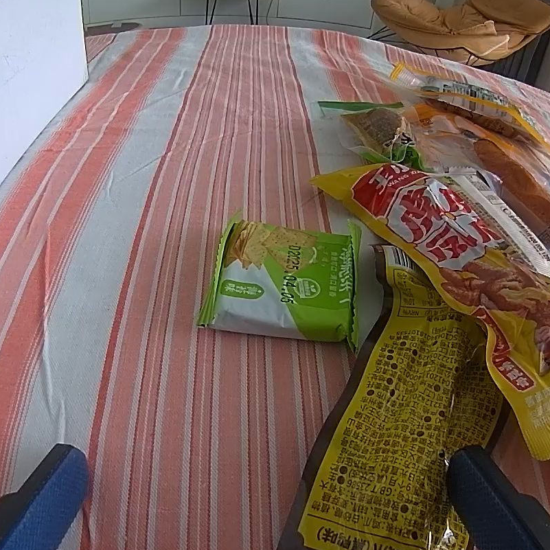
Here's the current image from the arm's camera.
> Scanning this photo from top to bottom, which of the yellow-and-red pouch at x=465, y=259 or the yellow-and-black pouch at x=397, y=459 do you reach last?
the yellow-and-black pouch
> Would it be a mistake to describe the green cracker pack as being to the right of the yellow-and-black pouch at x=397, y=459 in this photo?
yes
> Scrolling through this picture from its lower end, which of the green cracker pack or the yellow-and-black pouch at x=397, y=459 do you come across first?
the yellow-and-black pouch
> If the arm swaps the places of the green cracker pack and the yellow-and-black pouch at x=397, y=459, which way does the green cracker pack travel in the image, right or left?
right
